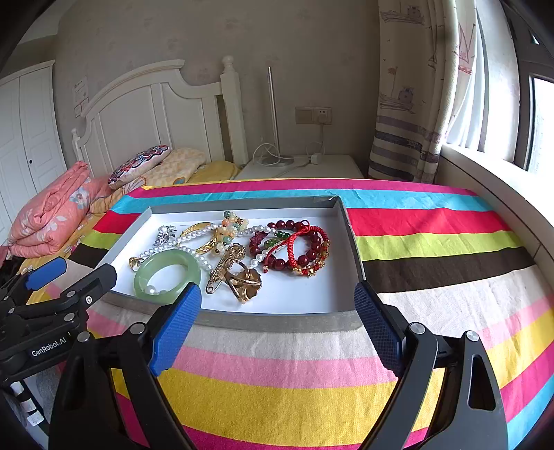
Prompt: Tell me the distance from the viewpoint to the spot at pixel column 442, row 169.
Response: 44.6 cm

Prompt: For this image, is the bright striped cloth at column 433, row 242 less than 40 cm away from the camera? Yes or no?
Response: Yes

Prompt: Please compare the spot at pixel column 408, row 163 and the spot at pixel column 225, row 335 and say which is nearer to the camera.
Response: The spot at pixel column 225, row 335

